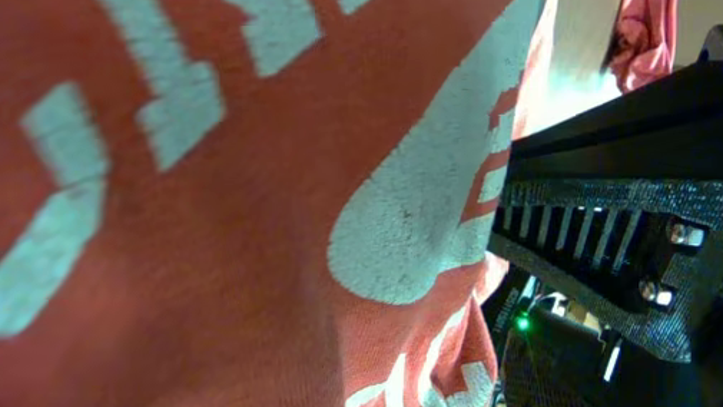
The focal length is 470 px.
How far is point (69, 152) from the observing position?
50 mm

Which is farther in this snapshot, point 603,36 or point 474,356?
point 603,36

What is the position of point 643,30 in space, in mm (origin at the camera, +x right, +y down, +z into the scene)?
(329, -203, 562)

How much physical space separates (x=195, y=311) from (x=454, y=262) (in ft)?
0.207

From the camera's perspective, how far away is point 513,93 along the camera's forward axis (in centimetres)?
10.4

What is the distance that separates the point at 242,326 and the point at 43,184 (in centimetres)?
3.3

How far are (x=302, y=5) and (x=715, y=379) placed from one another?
138 millimetres

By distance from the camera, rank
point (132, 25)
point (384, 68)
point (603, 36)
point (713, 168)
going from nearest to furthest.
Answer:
point (132, 25), point (384, 68), point (713, 168), point (603, 36)

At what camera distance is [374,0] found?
0.250 ft

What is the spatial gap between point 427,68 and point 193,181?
0.047m

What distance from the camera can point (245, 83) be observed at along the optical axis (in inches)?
2.46

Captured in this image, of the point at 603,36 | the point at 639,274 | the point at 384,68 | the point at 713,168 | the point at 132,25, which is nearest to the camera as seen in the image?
the point at 132,25

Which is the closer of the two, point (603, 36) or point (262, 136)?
point (262, 136)

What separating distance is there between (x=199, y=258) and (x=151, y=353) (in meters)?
0.014

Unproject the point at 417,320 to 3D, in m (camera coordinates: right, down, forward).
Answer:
(0.012, 0.026, 0.105)

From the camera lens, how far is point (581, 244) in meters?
0.132

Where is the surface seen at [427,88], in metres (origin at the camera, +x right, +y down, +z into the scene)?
(0.012, -0.021, 0.085)

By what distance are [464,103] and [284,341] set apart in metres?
0.056

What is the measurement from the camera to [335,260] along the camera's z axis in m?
0.080

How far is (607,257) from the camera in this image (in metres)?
0.131

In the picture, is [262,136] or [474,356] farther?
[474,356]

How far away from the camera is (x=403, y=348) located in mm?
106

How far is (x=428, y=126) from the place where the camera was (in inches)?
3.43
